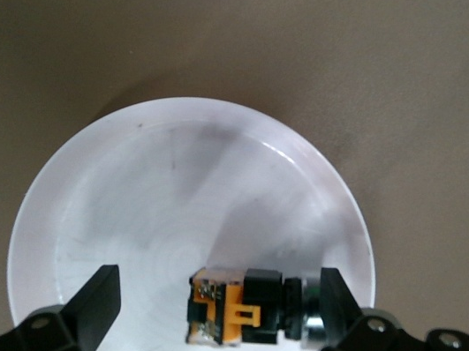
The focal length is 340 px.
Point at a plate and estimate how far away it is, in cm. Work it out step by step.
Location: (174, 186)
Edge pixels: (13, 230), (366, 230)
Span in pixels = 366 − 13 = 353 px
Physical span ≈ 17.6 cm
Distance from the camera = focal length × physical span / span in pixels = 340 × 17.6 / 353 = 17.0 cm
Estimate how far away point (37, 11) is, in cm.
18.2
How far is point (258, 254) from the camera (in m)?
0.18
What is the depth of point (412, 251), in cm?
18.0
